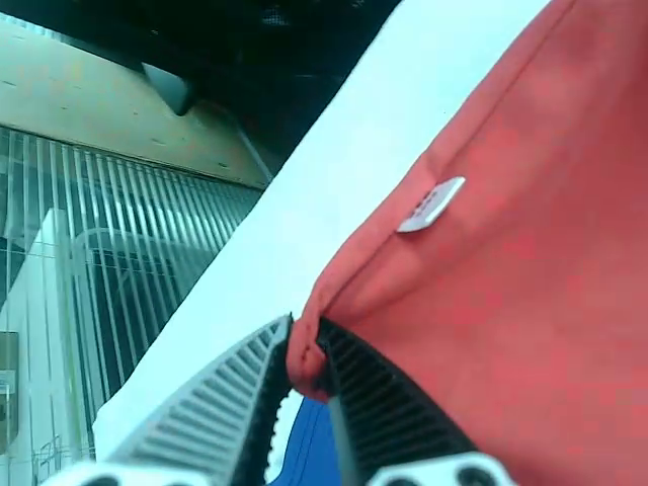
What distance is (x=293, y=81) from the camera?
676 mm

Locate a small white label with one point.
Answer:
(429, 203)

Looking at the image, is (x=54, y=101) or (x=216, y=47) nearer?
(x=216, y=47)

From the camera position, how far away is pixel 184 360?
43.2 cm

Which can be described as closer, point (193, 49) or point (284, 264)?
point (284, 264)

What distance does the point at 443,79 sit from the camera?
29.2 cm

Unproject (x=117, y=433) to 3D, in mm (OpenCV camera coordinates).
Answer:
(-222, 204, 492)

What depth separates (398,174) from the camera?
0.30 meters

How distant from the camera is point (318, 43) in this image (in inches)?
24.75

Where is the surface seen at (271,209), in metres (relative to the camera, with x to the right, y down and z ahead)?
(-0.045, -0.029, 0.388)

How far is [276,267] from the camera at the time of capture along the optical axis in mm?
368

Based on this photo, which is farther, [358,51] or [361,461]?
[358,51]

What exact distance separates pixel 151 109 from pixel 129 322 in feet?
1.68

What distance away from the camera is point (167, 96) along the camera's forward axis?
0.73 metres

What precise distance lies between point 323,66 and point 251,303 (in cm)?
41.5

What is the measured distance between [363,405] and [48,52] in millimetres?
1081

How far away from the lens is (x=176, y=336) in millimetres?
450

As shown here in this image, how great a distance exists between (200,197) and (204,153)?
131mm
